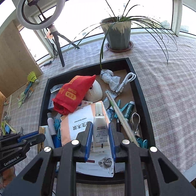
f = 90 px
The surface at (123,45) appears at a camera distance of 34.8 cm.
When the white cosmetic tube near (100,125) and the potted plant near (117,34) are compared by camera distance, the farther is the potted plant.
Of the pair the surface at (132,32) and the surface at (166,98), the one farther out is the surface at (132,32).
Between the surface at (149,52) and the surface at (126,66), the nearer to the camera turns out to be the surface at (126,66).
